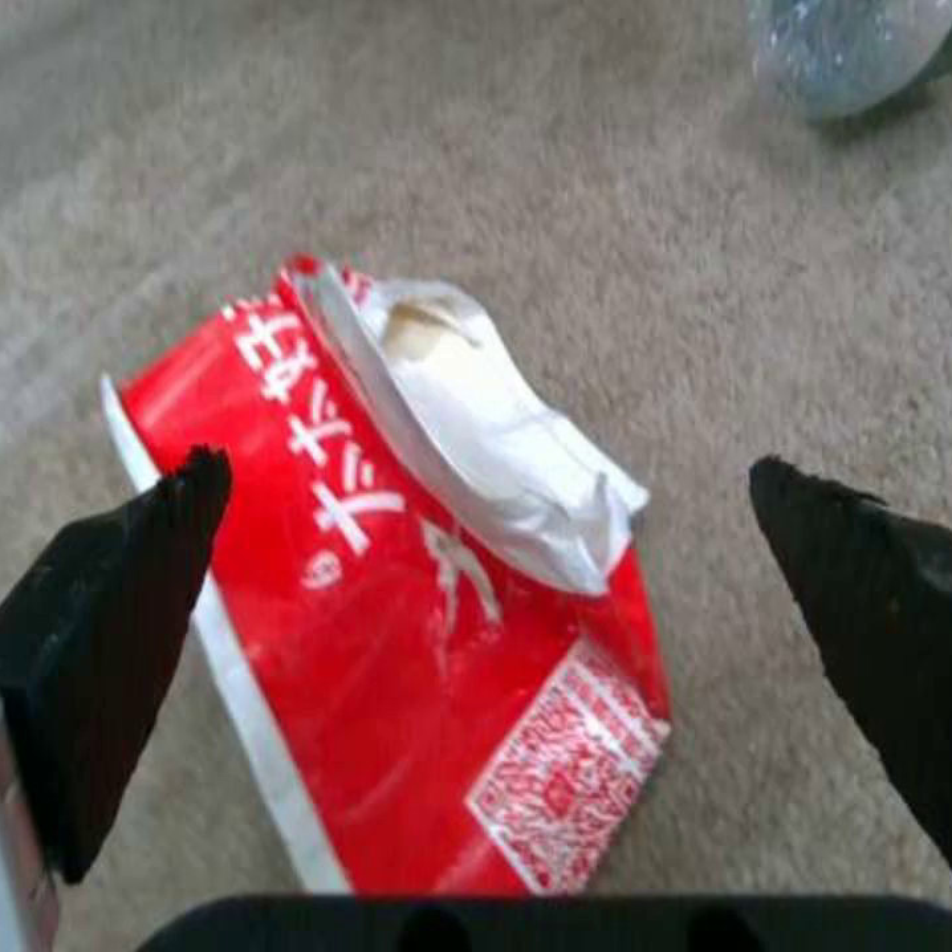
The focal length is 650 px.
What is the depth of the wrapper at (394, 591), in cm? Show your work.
Actual span ≈ 11.5 cm
Edge pixels: (211, 669), (643, 488)
Span in pixels = √((643 − 211)² + (669 − 488)²) = 468 px
Distance = focal length × actual span ÷ span in pixels = 650 × 11.5 ÷ 468 = 16.0 cm
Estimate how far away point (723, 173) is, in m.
0.233
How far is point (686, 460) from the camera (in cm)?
18.3
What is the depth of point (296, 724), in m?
0.145
